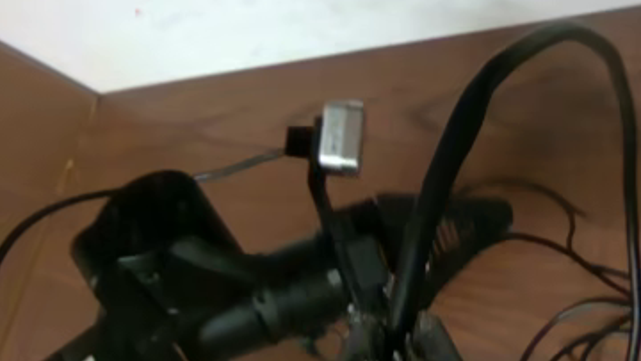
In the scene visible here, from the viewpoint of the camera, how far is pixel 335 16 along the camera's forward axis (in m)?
0.70

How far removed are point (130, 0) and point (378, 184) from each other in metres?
0.42

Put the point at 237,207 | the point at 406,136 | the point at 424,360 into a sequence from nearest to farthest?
the point at 424,360 → the point at 406,136 → the point at 237,207

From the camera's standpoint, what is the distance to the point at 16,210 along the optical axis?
1060 mm

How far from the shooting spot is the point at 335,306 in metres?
0.33

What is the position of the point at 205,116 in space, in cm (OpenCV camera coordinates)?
(-17.4, -10.0, 91.7)

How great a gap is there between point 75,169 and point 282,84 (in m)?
0.48

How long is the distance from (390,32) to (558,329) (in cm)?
40.1

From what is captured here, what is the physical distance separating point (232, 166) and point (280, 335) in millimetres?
518

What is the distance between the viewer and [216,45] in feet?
2.78

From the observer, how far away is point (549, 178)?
542 millimetres

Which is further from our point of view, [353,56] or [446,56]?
[353,56]

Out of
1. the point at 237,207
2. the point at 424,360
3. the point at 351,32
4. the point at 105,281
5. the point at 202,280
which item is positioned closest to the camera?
the point at 424,360

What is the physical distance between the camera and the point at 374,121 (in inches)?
27.69

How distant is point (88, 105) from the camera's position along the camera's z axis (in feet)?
3.73

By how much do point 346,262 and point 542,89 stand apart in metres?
0.37

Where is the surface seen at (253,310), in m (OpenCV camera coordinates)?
(-0.036, 0.072, 0.330)

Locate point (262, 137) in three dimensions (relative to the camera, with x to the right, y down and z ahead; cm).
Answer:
(-7.7, -6.0, 81.8)

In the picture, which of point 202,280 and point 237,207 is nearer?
point 202,280

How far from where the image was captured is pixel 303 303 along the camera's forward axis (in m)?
0.33

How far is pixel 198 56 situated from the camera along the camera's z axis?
2.948ft

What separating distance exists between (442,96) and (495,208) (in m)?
0.34

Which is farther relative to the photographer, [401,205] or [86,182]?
[86,182]
